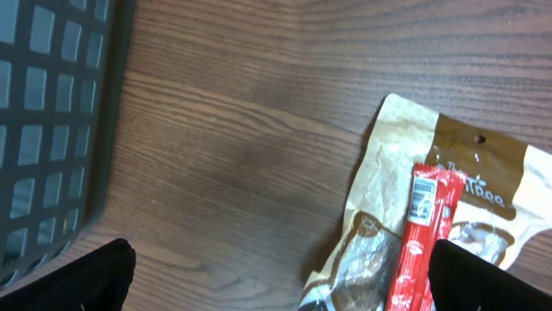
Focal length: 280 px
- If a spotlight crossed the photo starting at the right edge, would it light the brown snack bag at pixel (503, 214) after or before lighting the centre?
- before
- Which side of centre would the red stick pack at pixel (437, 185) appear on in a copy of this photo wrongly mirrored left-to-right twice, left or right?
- right
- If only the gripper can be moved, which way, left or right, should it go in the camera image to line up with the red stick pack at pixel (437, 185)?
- right
